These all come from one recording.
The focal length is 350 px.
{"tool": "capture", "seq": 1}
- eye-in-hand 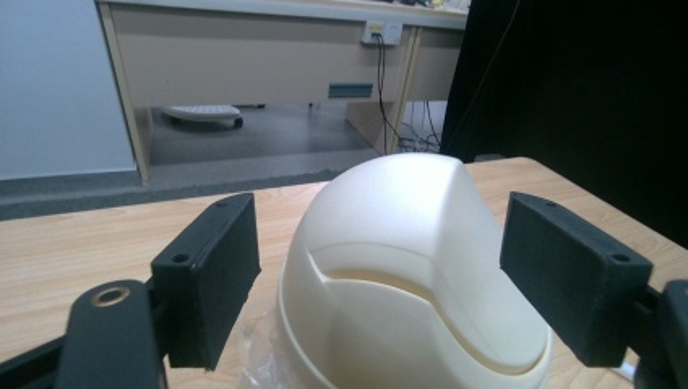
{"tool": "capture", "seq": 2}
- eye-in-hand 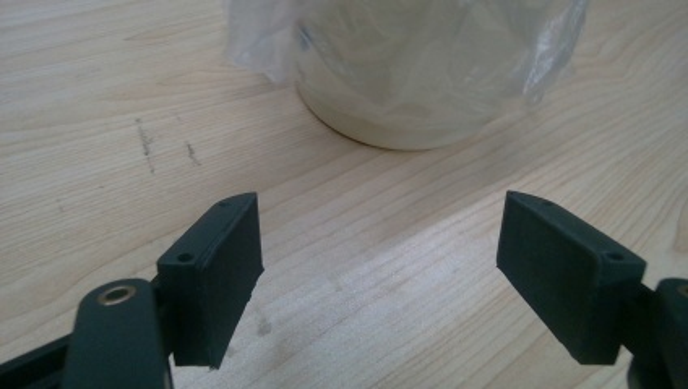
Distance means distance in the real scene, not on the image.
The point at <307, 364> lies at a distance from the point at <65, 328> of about 0.098m.
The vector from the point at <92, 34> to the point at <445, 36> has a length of 0.242m.
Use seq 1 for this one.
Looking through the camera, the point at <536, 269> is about 0.088m away.
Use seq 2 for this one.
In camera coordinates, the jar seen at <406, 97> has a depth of 0.154m.
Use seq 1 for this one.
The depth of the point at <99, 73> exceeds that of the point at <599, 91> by 0.185m.
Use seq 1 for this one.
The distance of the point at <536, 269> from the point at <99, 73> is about 1.438m.
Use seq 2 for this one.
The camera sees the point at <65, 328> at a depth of 0.140m.
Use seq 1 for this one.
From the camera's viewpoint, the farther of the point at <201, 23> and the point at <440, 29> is the point at <440, 29>.
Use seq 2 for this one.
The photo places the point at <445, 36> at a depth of 0.130m.
